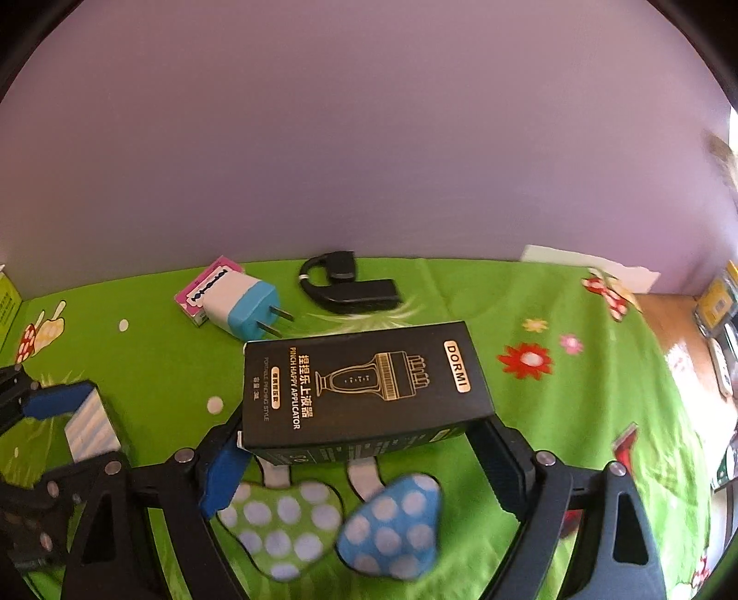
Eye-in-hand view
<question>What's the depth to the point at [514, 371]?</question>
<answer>Approximately 14.2 centimetres</answer>
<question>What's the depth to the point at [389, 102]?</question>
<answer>Approximately 12.1 centimetres</answer>
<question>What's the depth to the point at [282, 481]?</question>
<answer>Approximately 10.5 centimetres</answer>
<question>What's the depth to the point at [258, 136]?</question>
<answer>Approximately 12.8 centimetres</answer>
